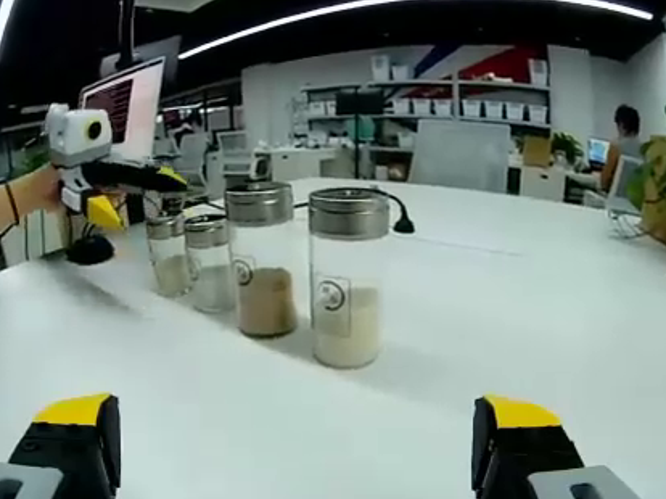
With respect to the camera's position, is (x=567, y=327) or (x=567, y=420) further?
(x=567, y=327)

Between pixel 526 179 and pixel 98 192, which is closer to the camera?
pixel 98 192

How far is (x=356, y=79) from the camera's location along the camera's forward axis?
503.5cm

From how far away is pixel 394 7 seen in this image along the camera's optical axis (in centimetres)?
407.5

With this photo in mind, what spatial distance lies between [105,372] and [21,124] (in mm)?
6645

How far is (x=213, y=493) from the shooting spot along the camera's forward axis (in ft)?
0.433

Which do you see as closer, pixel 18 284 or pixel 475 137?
pixel 18 284

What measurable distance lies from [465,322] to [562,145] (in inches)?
118.90

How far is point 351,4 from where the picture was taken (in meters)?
3.133

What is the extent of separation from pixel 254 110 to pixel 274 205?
19.258 ft

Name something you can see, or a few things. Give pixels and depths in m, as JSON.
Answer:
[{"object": "tallest jar", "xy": [346, 276], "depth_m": 0.217}, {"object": "monitor", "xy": [123, 105], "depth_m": 0.610}, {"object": "brown-filled jar", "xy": [264, 256], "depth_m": 0.253}]

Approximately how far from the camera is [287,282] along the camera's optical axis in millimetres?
271

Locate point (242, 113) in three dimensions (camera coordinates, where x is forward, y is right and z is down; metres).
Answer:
(5.418, -1.540, -2.372)

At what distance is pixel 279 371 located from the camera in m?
0.235

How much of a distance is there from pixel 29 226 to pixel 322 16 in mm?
5183

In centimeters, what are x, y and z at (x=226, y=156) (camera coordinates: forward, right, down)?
(376.4, -124.7, -109.8)

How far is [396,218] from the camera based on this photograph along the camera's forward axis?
680mm

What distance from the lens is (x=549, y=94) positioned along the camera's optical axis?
12.123ft
